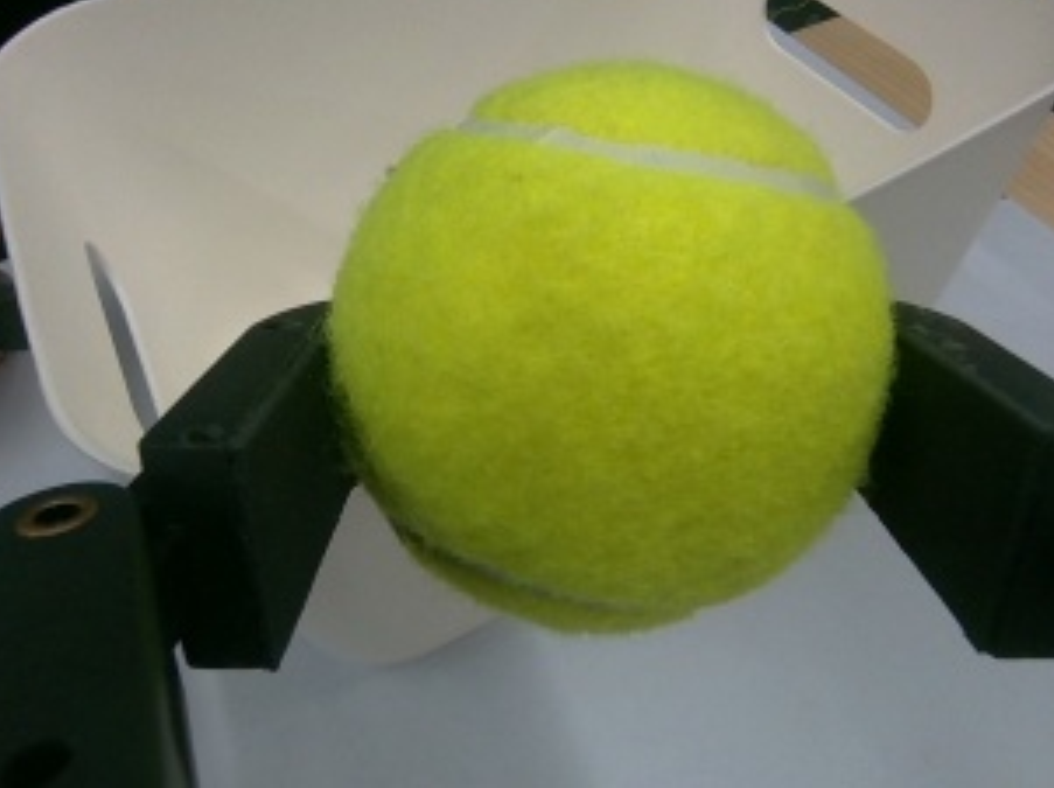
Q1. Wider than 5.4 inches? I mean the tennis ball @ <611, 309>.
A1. Nope.

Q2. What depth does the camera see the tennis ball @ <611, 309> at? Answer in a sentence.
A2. Seen from the camera, the tennis ball @ <611, 309> lies at a depth of 7.1 centimetres.

